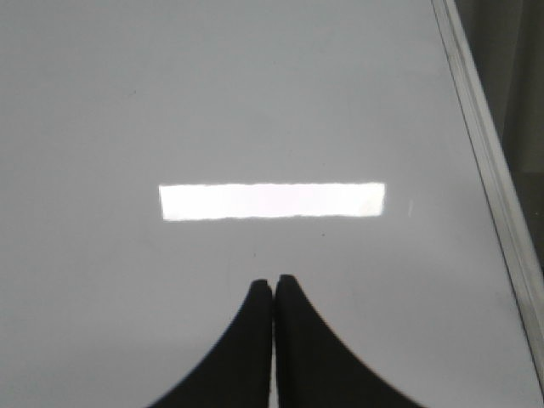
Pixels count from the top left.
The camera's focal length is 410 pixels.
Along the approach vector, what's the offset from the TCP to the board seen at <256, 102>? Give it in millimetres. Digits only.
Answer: 221
